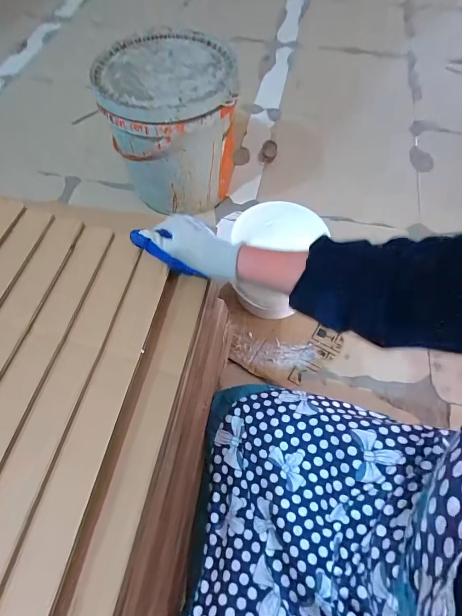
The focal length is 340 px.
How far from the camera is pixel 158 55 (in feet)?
2.639

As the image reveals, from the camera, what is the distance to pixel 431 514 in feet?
0.816

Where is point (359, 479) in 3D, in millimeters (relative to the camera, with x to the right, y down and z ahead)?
(165, 221, 437)

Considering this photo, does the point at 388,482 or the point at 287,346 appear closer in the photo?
the point at 388,482

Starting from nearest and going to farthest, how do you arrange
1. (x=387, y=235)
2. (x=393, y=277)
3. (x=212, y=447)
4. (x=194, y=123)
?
(x=393, y=277)
(x=212, y=447)
(x=194, y=123)
(x=387, y=235)

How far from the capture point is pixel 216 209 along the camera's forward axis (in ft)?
3.304

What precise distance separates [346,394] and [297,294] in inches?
18.65

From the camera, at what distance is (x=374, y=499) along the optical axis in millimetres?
424

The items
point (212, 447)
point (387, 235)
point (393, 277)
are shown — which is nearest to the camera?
point (393, 277)

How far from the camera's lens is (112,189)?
104.8 cm

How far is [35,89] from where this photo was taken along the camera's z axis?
1.456 meters

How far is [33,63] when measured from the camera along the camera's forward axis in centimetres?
139.9

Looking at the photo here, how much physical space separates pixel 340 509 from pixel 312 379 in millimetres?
341

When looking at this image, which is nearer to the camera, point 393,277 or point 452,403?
point 393,277

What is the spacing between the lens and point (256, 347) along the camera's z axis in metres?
0.805

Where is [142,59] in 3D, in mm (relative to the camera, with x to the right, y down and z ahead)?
(-207, -579, 792)

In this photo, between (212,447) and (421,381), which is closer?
(212,447)

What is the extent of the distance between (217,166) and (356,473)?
0.767 meters

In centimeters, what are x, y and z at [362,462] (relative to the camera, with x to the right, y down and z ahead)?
(17.2, 20.1, 44.4)

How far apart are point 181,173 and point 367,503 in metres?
0.776

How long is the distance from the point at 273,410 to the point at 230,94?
2.173 ft

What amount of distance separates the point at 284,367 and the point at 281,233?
0.306 m

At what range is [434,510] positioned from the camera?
0.807 feet
